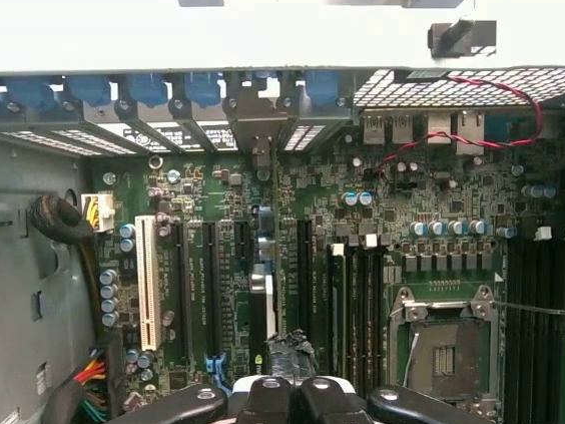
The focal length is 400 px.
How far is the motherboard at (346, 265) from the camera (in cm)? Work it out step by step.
Real size: about 27.6 cm
Endpoints: (100, 258), (508, 270)
Apparent size = sqrt((508 - 100)^2 + (270 - 258)^2) = 408 px
Depth = focal length * real size / apparent size = 400 * 27.6 / 408 = 27.1 cm
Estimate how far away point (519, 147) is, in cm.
26.3
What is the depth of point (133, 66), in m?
0.108
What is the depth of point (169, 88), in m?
0.144
